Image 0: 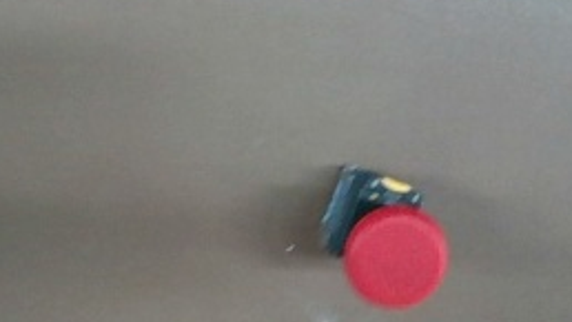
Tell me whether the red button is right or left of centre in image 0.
right
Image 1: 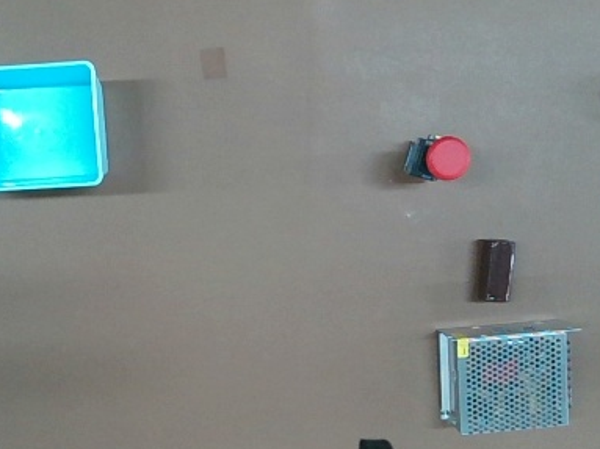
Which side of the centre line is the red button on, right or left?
right
